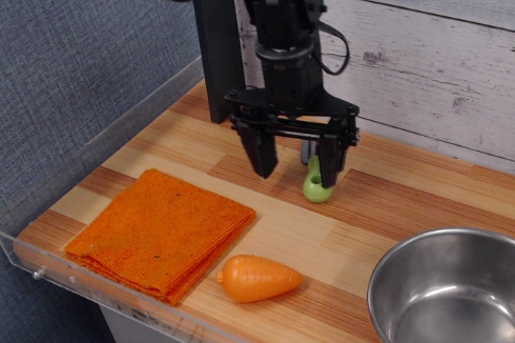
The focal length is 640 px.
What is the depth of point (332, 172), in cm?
47.9
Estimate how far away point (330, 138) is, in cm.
45.8
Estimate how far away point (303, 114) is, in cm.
45.6
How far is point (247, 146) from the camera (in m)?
0.488
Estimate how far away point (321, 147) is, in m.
0.466
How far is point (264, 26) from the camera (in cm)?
41.9
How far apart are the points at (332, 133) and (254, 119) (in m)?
0.066
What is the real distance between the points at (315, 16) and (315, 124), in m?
0.080
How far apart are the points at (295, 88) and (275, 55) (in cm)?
2.9
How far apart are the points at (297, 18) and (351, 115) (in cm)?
7.5
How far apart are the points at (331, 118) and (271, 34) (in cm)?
7.6
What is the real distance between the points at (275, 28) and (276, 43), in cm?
1.0
